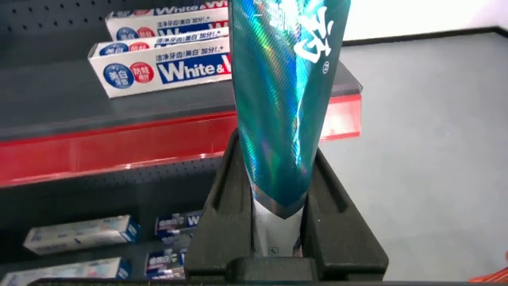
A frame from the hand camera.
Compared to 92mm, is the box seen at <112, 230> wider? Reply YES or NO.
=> NO.
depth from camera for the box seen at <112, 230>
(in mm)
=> 567
